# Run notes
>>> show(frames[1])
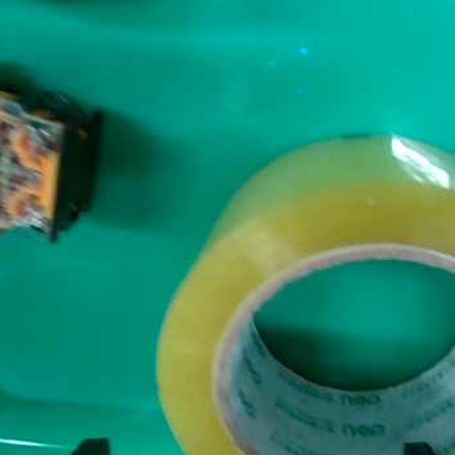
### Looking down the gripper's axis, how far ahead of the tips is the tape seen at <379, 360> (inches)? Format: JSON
{"answer_in": 0.8}

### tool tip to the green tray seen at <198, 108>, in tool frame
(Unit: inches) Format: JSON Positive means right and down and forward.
{"right_in": -0.7, "down_in": -4.2, "forward_in": -0.4}

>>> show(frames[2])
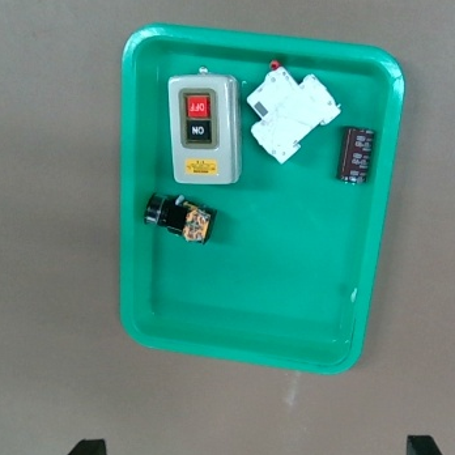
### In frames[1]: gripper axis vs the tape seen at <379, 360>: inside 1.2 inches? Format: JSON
{"answer": false}

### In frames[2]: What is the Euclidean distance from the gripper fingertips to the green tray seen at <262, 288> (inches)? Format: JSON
{"answer_in": 15.5}

